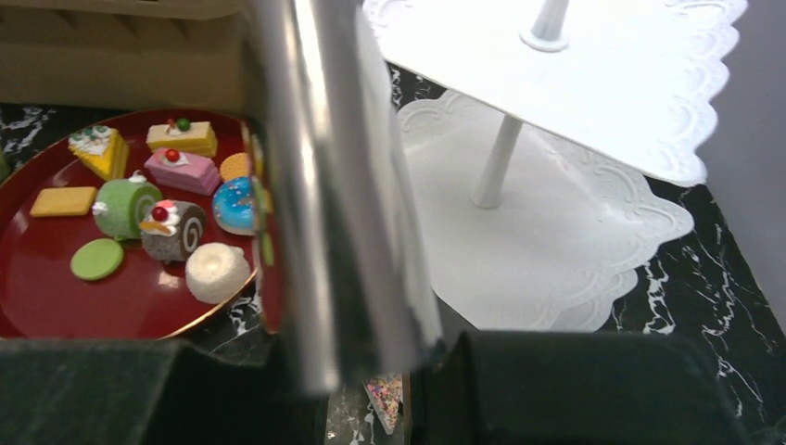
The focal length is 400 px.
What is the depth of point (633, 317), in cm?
37.9
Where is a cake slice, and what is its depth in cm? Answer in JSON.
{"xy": [181, 171], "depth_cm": 41.3}
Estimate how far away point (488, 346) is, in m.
0.03
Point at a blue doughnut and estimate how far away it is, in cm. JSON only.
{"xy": [233, 212], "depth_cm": 39.1}
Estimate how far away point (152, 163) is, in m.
0.42
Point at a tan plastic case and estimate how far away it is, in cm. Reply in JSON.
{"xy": [129, 55], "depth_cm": 42.6}
